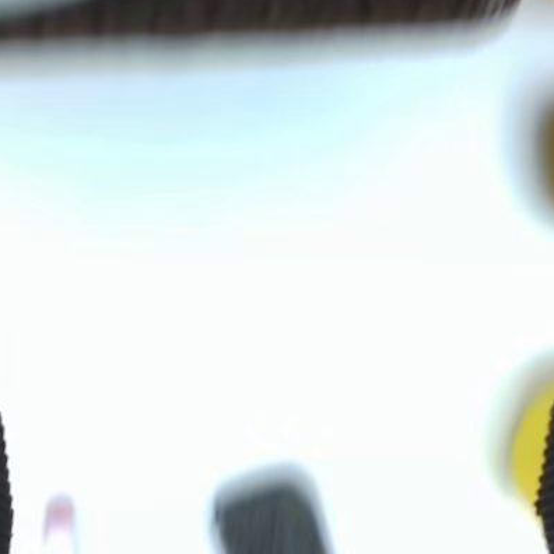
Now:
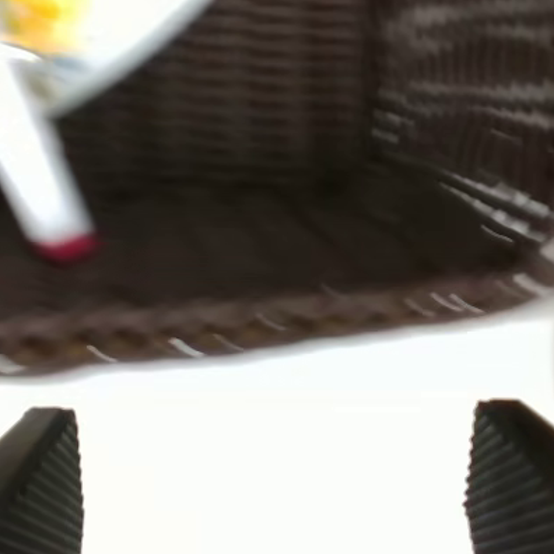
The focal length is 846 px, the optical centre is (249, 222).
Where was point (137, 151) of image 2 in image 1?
out of view
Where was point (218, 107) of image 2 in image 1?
out of view
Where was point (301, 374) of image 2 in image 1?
[318, 147]
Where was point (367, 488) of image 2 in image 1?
[368, 236]
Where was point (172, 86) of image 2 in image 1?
out of view
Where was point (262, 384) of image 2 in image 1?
[291, 152]
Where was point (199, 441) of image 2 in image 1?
[250, 192]
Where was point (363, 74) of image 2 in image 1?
out of view
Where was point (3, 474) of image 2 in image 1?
on the gripper
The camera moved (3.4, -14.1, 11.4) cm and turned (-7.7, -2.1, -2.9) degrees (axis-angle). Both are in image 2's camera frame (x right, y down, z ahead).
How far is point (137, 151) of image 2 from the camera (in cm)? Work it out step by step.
In image 1: out of view, so can't triangulate
Depth by eye ≈ 25.5 cm
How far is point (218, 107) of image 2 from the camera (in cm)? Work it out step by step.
In image 1: out of view, so can't triangulate
Depth by eye ≈ 25.8 cm
